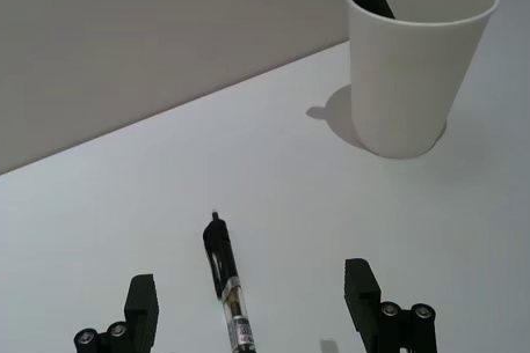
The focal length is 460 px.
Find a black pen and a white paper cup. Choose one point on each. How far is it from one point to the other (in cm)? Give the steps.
Black pen: at (216, 238), depth ≈ 27.5 cm
White paper cup: at (409, 59), depth ≈ 26.2 cm
Gap in the image plane ≈ 15.4 cm
Depth gap = 27.5 - 26.2 = 1.3 cm
Distance = sqrt(gap in the image plane^2 + depth gap^2) = sqrt(15.4^2 + 1.3^2) = 15.5 cm
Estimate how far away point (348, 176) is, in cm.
32.1
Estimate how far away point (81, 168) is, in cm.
34.7
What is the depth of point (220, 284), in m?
0.258
